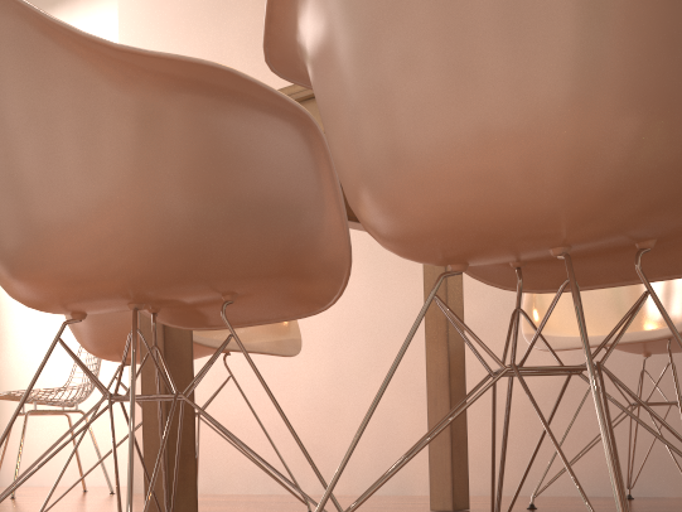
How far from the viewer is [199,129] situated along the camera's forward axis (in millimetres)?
1669

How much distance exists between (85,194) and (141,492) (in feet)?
11.4

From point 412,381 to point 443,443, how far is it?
1062mm

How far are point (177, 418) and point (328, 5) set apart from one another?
104cm

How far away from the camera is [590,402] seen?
3465 millimetres

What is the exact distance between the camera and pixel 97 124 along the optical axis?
1.63 m

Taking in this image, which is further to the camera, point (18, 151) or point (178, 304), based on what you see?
point (178, 304)

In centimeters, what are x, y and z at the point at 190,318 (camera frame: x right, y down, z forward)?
(-28, 12, 213)

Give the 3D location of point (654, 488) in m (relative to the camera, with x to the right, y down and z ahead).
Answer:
(0.95, 0.69, 3.28)

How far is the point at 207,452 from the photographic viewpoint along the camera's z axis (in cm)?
462

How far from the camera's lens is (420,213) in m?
1.35

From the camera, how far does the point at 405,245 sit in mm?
1413

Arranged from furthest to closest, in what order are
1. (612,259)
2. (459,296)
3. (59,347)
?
(59,347)
(459,296)
(612,259)

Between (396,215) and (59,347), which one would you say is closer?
(396,215)

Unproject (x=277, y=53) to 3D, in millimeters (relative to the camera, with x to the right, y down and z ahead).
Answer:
(-85, -268, 1578)

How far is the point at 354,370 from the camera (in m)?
4.13

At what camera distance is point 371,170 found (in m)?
1.38

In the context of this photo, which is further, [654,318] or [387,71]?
[654,318]

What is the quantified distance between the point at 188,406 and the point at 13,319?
5039 millimetres

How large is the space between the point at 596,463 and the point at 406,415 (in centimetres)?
77

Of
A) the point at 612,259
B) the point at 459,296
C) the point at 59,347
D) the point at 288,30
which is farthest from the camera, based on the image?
the point at 59,347

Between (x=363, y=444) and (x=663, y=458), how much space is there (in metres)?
1.18

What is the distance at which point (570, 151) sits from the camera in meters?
1.25
